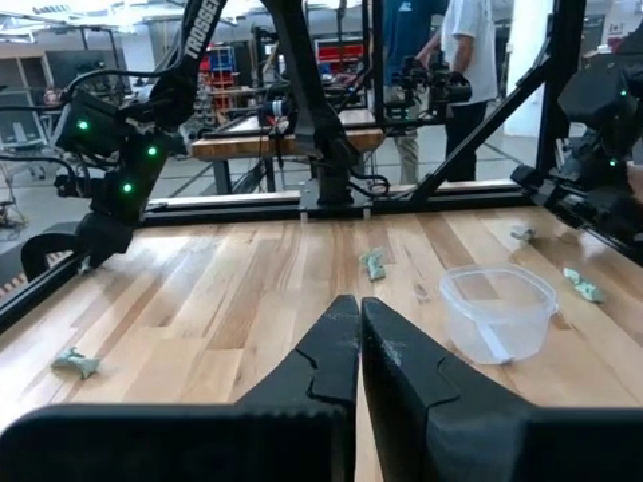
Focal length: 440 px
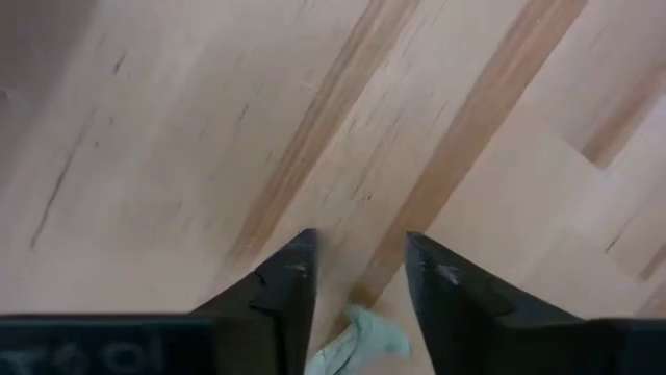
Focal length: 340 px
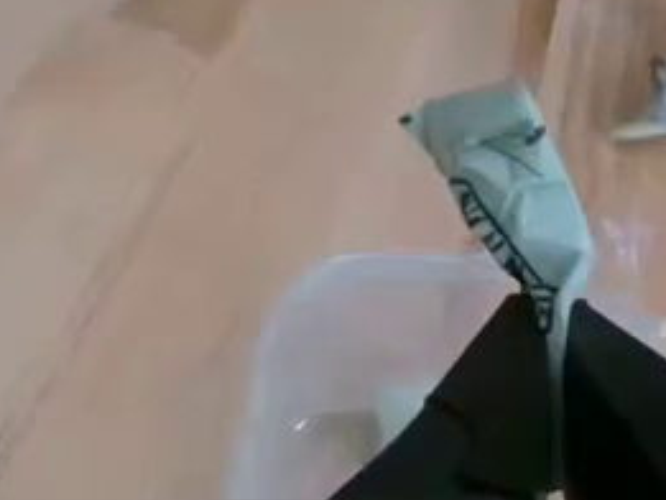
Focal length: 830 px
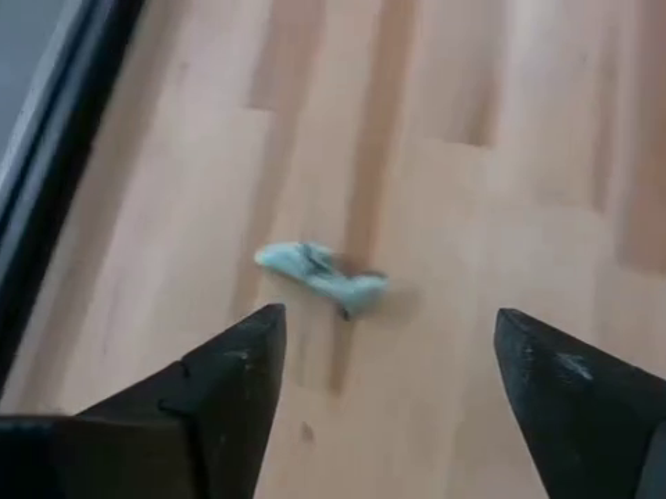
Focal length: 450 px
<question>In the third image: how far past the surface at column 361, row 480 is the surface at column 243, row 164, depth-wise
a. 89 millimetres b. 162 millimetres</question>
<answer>b</answer>
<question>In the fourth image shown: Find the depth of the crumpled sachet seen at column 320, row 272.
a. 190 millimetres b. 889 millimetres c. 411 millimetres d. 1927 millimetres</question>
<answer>a</answer>
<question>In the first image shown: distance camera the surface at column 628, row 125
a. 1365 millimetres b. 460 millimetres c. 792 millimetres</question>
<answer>b</answer>
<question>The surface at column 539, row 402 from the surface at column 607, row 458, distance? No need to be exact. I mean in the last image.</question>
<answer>19 millimetres</answer>
